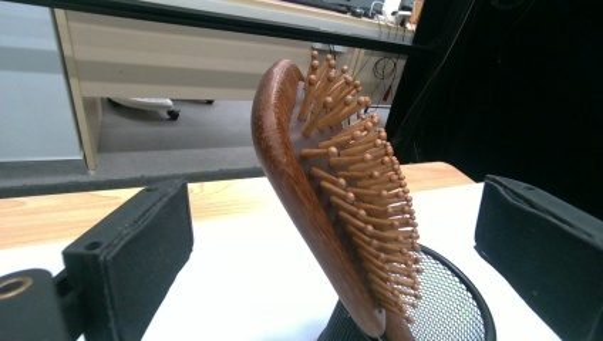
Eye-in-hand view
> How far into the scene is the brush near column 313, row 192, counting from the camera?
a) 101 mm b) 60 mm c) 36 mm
a) 101 mm
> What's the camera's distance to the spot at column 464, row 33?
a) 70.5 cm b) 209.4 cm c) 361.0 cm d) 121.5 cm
d) 121.5 cm
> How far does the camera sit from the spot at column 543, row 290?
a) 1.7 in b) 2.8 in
b) 2.8 in
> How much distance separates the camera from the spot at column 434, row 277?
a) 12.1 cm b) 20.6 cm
b) 20.6 cm
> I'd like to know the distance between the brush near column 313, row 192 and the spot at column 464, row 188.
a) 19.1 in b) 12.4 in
a) 19.1 in
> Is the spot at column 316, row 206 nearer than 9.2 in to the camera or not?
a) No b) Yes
b) Yes
